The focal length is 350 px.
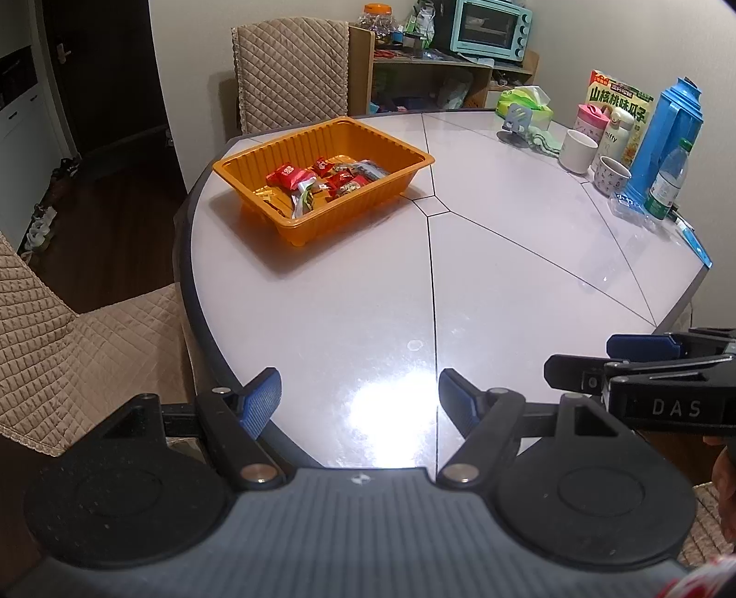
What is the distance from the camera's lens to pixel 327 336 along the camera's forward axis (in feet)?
1.206

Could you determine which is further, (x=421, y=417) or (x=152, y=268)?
(x=152, y=268)

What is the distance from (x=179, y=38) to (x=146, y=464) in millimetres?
1528

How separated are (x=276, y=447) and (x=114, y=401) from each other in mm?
563

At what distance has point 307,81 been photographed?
1.105 meters

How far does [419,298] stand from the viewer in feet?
1.341

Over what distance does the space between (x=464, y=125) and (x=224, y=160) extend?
23.45 inches

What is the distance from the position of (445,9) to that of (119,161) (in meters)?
2.440

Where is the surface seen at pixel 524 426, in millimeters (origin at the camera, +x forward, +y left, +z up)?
(89, -46, -38)

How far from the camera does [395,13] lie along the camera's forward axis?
45.45 inches

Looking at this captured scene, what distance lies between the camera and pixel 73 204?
166.9 cm

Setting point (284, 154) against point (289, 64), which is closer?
point (284, 154)

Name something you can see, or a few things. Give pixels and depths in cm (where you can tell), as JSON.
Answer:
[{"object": "table", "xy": [508, 294], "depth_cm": 42.4}, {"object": "big snack bag", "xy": [619, 99], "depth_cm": 62.9}, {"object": "wrapped snacks", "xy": [323, 180], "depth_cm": 54.3}, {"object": "orange tray", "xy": [351, 215], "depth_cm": 47.5}, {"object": "blue flask", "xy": [665, 141]}]

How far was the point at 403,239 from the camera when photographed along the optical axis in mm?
473

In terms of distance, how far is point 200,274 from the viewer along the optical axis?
40.8cm

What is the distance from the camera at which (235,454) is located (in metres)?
0.066

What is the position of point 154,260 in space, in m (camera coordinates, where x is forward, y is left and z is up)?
(1.380, 0.990, 0.175)

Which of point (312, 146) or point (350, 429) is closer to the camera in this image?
point (350, 429)
